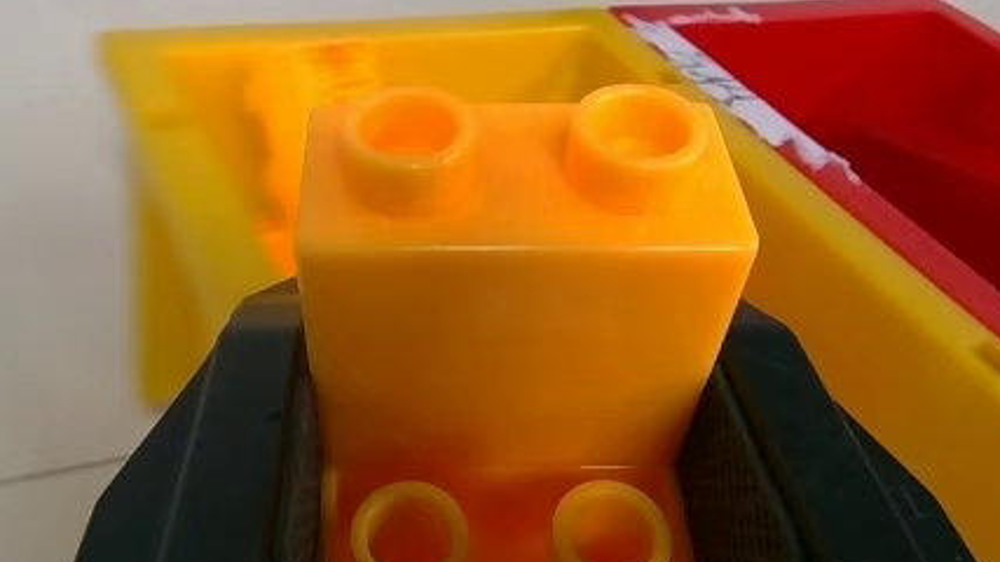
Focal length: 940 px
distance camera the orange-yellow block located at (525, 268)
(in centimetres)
The camera is 7.0 cm from the orange-yellow block located at (525, 268).

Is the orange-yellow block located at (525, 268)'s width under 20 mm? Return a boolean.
False

